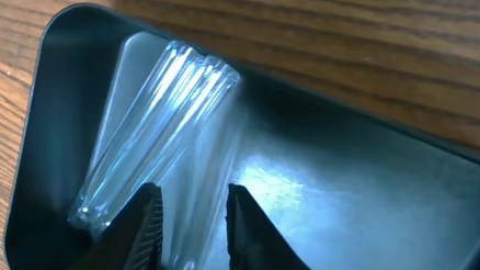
Input: Estimate depth: the test tube at [205, 170]. Use mm.
Output: Looks like 164 mm.
Input: Estimate depth: the tray at [35, 170]. Use mm.
Output: Looks like 157 mm.
Input: Relative to the TCP, is the tray at [35, 170] off to the right? (yes/no)
Output: no
Input: Could you work out how far sideways the hand needs to shift to line up with the test tube at [205, 170]? Use mm.
Output: Roughly 5 mm to the right.
